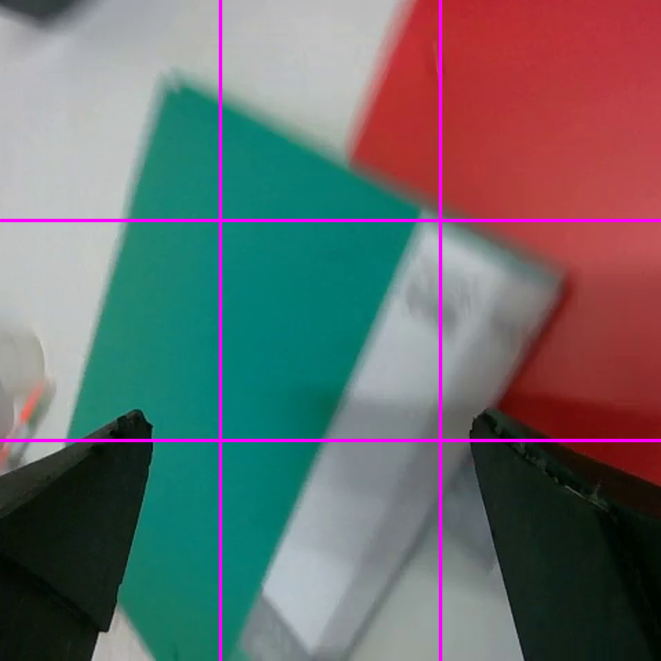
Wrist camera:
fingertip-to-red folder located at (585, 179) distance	129 mm
